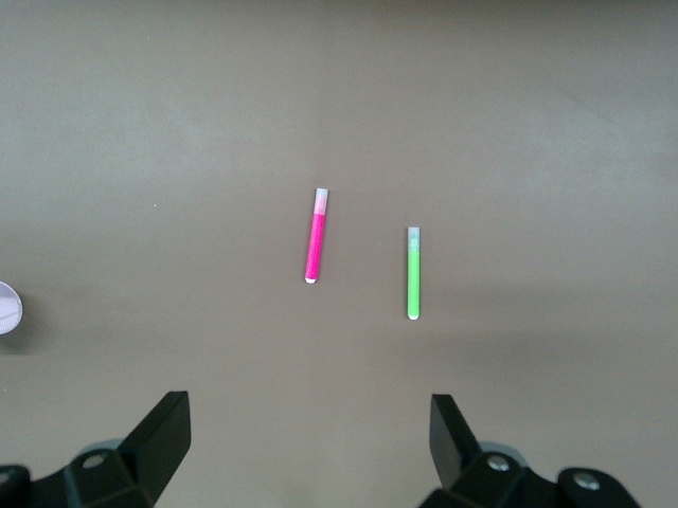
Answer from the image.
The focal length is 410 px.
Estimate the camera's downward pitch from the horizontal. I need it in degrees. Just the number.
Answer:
83
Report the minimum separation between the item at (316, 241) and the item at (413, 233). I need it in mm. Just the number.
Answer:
116
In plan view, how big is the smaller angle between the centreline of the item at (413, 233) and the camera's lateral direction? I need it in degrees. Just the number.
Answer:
89
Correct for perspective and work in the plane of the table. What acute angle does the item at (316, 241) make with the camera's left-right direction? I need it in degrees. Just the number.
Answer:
82
